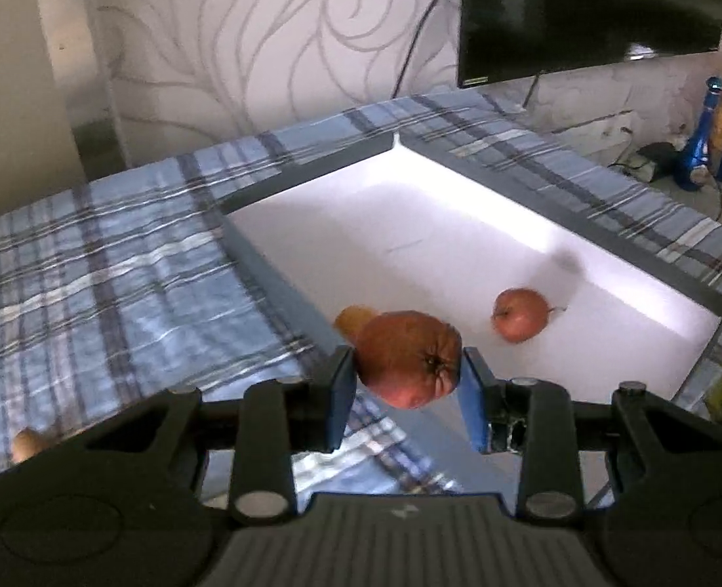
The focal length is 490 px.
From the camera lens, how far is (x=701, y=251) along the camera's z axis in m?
0.318

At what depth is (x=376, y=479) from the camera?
0.732 ft

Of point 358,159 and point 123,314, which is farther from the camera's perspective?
point 358,159

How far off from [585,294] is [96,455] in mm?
296

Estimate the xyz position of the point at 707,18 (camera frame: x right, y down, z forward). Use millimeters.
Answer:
(840, -658, 831)

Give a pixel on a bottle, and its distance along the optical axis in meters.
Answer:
(702, 134), 0.965 meters

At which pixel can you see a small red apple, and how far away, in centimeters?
[521,315], 25.7 centimeters

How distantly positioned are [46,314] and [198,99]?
1.151ft

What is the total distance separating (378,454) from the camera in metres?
0.234

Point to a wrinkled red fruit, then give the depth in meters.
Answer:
(410, 368), 0.139 meters

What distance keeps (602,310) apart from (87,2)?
54.0 centimetres

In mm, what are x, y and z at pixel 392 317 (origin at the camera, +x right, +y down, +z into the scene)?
(9, 7, 149)

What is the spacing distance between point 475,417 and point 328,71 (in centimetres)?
60.5

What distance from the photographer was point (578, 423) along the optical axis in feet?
0.293

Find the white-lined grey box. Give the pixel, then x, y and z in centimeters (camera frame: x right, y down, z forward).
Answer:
[278, 286], at (-4.8, -0.4, 28.6)

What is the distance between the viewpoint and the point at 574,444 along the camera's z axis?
7.7cm

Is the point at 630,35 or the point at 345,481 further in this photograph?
the point at 630,35

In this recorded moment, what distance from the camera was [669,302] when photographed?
25.7cm

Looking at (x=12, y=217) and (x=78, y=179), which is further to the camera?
(x=78, y=179)

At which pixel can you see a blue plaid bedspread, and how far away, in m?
(81, 279), 0.345 m

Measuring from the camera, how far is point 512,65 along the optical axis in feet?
2.145

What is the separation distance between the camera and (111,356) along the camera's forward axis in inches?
11.30
